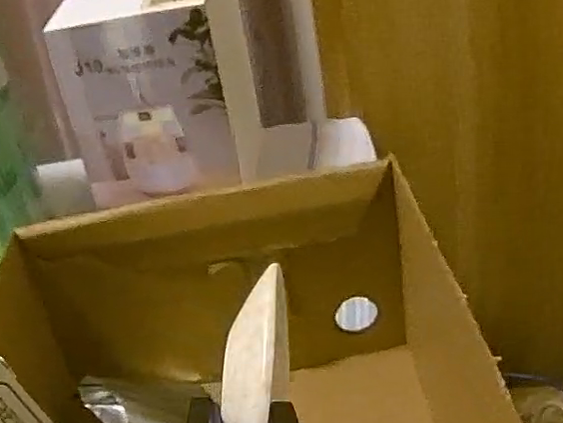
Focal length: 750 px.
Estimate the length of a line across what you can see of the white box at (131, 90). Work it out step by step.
Physical size ≈ 15.5 cm
Edge pixels: (65, 103), (252, 68)
Size in the image = √((252 - 65)² + (103 - 68)²) = 190 px
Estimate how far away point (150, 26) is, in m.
0.538
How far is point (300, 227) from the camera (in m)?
0.392
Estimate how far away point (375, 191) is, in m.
0.383
